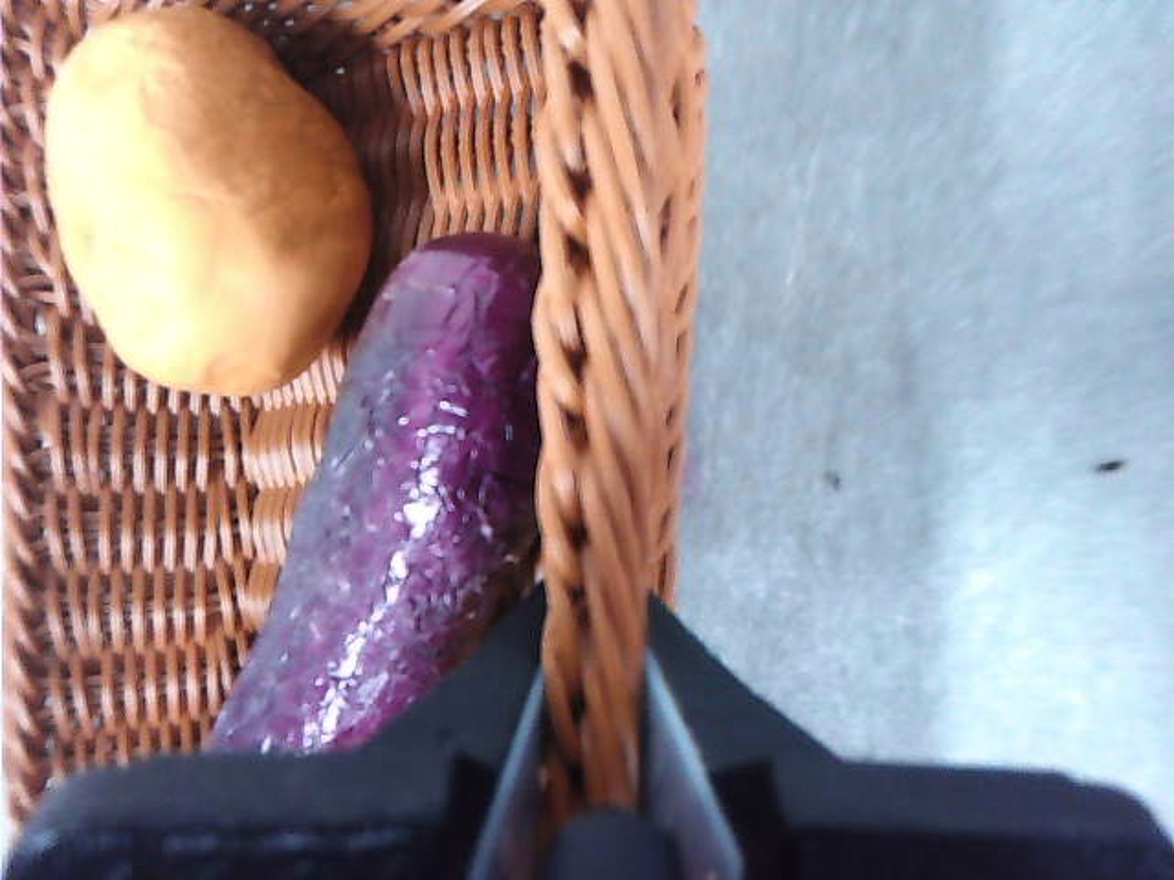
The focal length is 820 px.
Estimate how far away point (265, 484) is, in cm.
22.9
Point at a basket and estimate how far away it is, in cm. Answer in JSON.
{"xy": [615, 275], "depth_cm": 9.6}
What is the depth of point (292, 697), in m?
0.127
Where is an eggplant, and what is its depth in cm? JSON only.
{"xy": [395, 552], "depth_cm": 12.4}
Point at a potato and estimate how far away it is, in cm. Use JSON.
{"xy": [204, 193], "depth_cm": 16.1}
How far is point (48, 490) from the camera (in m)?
0.213
